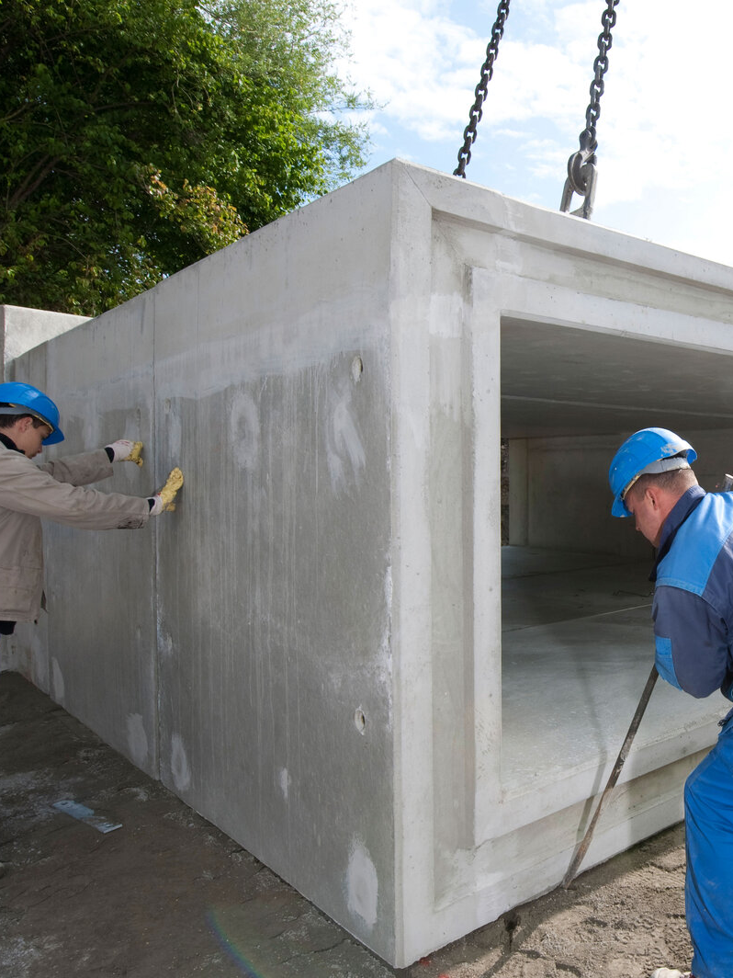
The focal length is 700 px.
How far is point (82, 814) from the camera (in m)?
3.396
